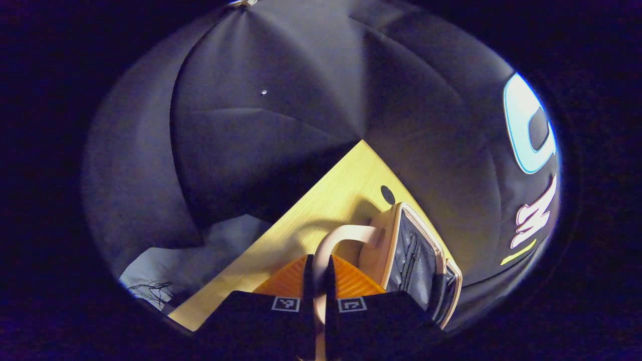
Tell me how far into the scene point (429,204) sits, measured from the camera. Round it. Point (429,204) sits about 42 cm away.
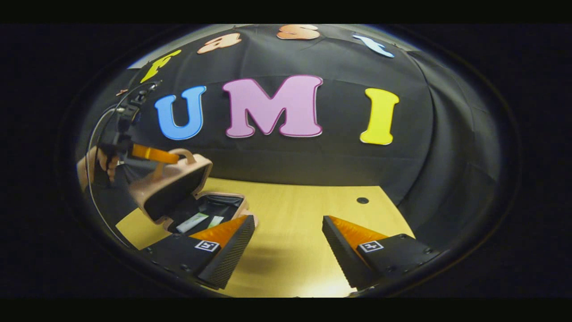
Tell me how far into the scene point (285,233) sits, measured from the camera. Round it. Point (285,233) sits about 39 cm away.
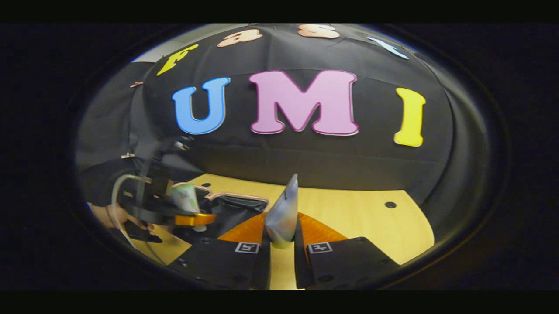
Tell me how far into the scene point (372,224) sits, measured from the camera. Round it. Point (372,224) sits about 32 cm away.
